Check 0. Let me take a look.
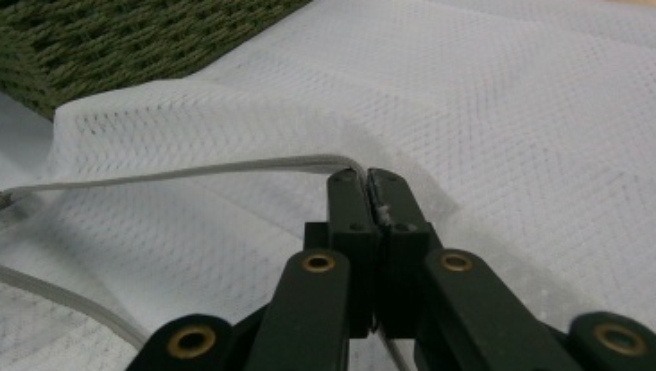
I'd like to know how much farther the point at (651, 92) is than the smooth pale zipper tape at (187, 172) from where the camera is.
41 millimeters.

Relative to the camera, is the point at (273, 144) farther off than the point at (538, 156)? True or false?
False.

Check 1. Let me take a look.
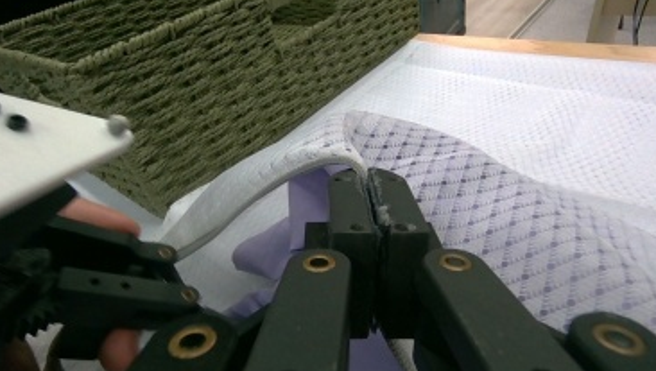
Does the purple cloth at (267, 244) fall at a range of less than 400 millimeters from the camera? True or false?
True.

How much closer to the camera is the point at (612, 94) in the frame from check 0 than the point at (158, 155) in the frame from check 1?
41 millimeters.

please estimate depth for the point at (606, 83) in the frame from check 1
313 millimeters.

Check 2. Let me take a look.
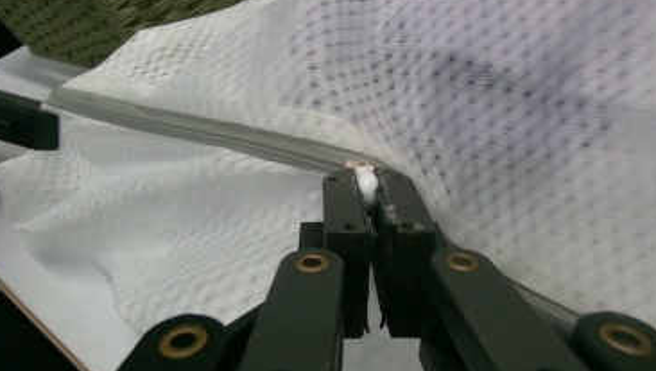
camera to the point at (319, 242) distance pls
82 millimeters.

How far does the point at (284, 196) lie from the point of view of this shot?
145 millimeters.

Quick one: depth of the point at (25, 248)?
231 millimeters.

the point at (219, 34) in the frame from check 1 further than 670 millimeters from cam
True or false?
False.

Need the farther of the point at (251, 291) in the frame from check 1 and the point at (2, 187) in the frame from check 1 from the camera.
The point at (251, 291) in the frame from check 1.

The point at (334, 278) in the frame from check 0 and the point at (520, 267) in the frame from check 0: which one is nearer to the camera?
The point at (334, 278) in the frame from check 0.

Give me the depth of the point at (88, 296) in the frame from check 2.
193 millimeters.

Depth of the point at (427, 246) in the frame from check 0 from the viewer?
79 millimeters.

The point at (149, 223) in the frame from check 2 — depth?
191 millimeters.

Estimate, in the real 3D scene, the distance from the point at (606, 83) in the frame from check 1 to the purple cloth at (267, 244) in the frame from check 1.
305 millimeters.

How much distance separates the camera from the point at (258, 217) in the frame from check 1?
273 millimeters.

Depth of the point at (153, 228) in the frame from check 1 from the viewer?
291 millimeters.

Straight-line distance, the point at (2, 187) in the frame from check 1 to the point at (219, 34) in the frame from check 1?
222 millimeters.

